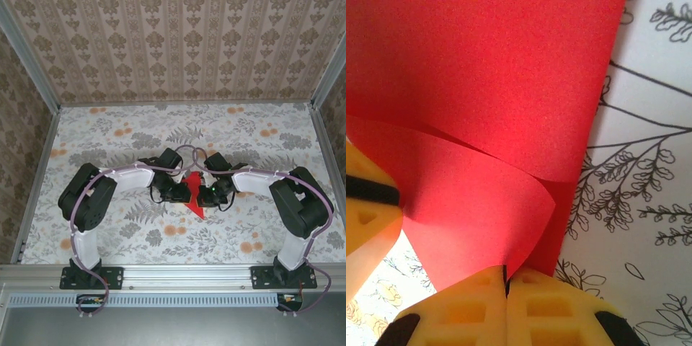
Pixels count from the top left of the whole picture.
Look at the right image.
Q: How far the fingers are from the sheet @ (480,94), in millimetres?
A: 60 millimetres
